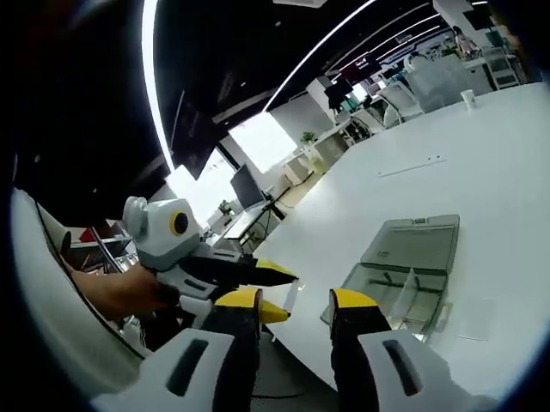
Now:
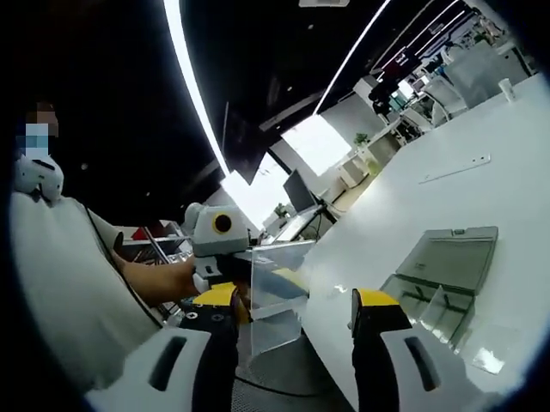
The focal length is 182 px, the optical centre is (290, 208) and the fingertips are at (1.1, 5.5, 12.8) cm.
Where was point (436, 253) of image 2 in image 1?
[399, 241]
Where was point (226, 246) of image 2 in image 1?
[185, 248]
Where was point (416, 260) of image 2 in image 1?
[379, 249]
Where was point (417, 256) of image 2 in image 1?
[379, 245]
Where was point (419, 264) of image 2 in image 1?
[383, 252]
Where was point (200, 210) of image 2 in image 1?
[148, 208]
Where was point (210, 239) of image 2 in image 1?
[167, 240]
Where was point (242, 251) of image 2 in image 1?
[196, 250]
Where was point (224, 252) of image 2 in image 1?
[184, 254]
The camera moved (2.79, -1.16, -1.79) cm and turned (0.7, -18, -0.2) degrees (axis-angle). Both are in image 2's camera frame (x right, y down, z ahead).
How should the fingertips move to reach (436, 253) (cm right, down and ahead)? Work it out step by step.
In image 1: (399, 241)
Lens distortion: too large to triangulate
Depth ≈ 22.4 cm
Right of the camera ≈ 24.7 cm
Down from the camera ≈ 7.6 cm
Offset = (right, down, depth) − fingertips = (24.7, 7.6, 22.4) − (1.1, 5.5, 12.8) = (23.6, 2.1, 9.6) cm
Would closing now pinch that exact spot? no
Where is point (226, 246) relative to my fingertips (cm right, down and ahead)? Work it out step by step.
In image 1: (185, 248)
Lens distortion: too large to triangulate
Depth ≈ 22.2 cm
Right of the camera ≈ -8.3 cm
Down from the camera ≈ 5.0 cm
Offset = (right, down, depth) − fingertips = (-8.3, 5.0, 22.2) − (1.1, 5.5, 12.8) = (-9.4, -0.5, 9.4) cm
Would closing now pinch that exact spot? no
